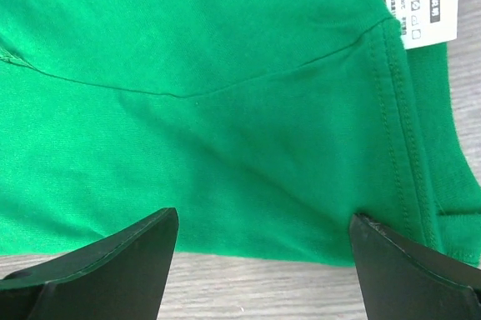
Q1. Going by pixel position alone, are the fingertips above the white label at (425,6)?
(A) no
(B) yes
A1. A

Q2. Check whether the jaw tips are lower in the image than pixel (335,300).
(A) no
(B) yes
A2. A

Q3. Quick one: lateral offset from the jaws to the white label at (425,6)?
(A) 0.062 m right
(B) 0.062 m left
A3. A

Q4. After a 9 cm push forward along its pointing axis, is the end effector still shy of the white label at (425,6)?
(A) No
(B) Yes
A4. A

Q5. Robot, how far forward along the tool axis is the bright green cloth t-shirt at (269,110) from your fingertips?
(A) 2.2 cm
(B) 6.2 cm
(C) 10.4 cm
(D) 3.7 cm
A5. D

